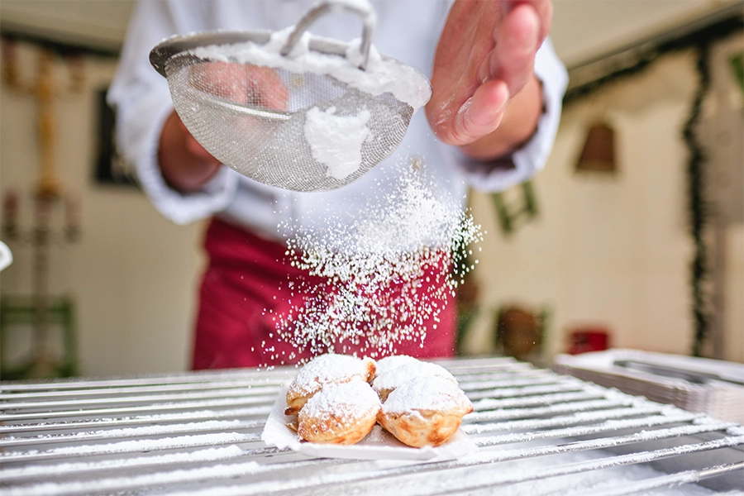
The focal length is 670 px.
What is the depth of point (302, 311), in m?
0.566
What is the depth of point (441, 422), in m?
0.439
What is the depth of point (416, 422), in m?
0.439
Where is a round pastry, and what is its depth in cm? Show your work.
Location: (424, 411)
Edges: (379, 422), (469, 401)
Span in the image = sqrt((469 - 379)^2 + (422 - 401)^2) = 92 px
True span ≈ 6.2 cm
Depth = focal length * true span / span in the image = 670 * 6.2 / 92 = 45.2 cm
